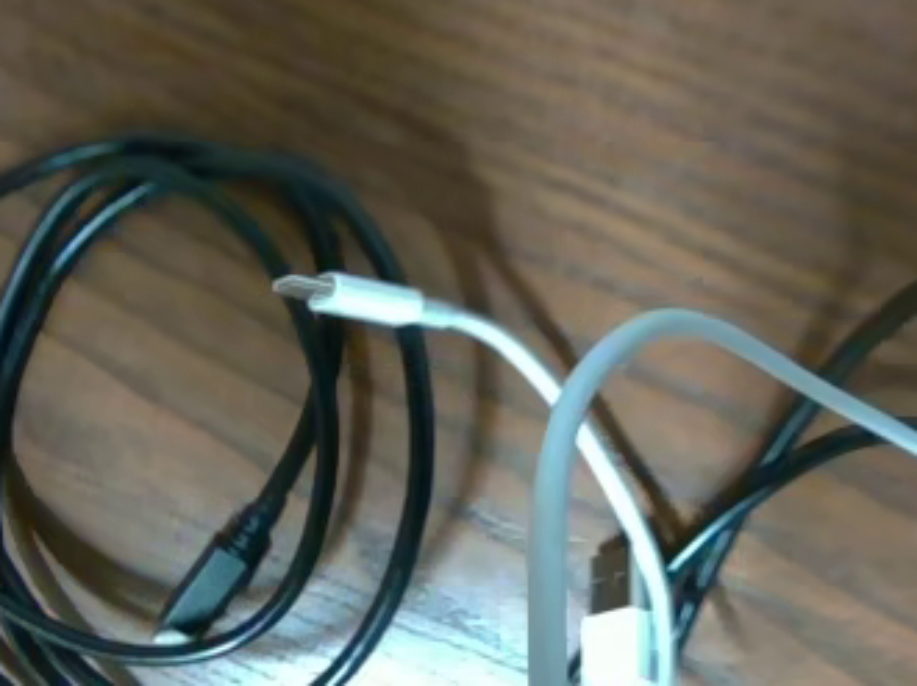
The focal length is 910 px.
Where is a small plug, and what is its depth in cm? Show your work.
Position in the image: (220, 576)
Edges: (179, 631), (270, 505)
Size in the image = sqrt((270 - 179)^2 + (631 - 505)^2) = 155 px
Physical size: about 3.3 cm
Depth = focal length * physical size / size in the image = 910 * 3.3 / 155 = 19.4 cm
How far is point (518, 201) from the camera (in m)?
0.176
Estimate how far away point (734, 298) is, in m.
0.171
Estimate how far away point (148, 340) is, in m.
0.191
